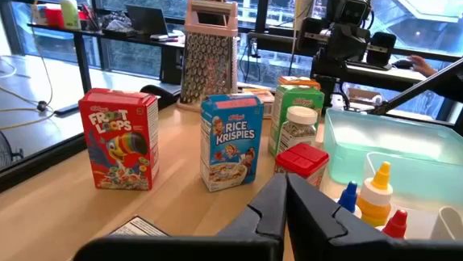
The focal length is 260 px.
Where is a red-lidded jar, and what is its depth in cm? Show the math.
Pixel: (302, 160)
Edge pixels: (279, 153), (324, 170)
Apparent size = sqrt((324 - 279)^2 + (170 - 153)^2) = 48 px
True size: about 5.8 cm
Distance = focal length * true size / apparent size = 260 * 5.8 / 48 = 31.4 cm
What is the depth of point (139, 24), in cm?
229.0
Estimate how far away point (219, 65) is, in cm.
60.2
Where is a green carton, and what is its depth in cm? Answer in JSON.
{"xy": [294, 95], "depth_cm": 42.8}
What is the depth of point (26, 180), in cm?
33.7
